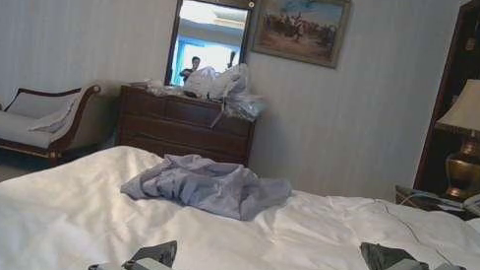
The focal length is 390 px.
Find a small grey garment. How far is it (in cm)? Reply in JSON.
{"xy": [227, 189], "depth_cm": 124.4}
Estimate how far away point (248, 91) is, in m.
3.293
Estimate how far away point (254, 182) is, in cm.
142.5
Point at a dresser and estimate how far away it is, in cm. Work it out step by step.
Pixel: (166, 123)
Opposite edges: (120, 115), (250, 142)
Span in pixels = sqrt((250 - 120)^2 + (142 - 115)^2) = 133 px
Physical span ≈ 112.0 cm
Distance = focal length * physical span / span in pixels = 390 * 112.0 / 133 = 328.4 cm
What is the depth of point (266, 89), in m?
3.635
